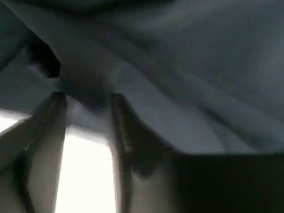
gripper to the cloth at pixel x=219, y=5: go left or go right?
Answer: Right
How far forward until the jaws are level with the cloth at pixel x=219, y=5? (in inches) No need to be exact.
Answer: 3 in
